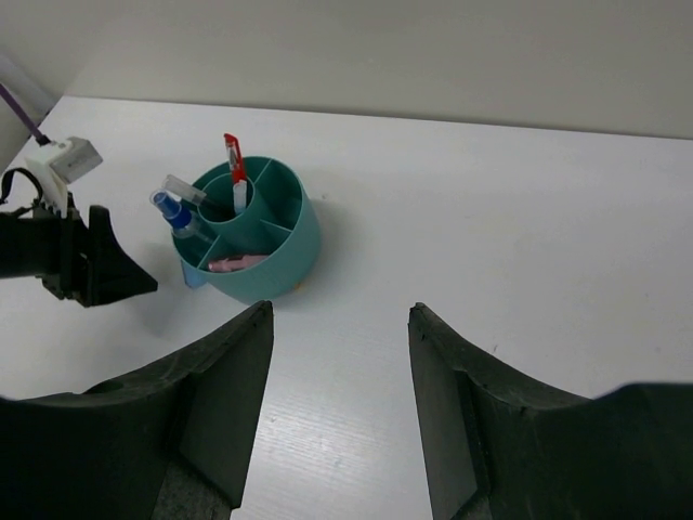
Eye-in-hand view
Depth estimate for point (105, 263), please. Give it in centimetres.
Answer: The camera is 43.1 centimetres from point (105, 263).
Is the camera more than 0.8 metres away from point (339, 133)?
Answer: No.
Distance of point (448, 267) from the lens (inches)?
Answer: Roughly 18.7 inches from the viewpoint.
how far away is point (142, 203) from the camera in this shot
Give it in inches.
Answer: It's 24.1 inches away.
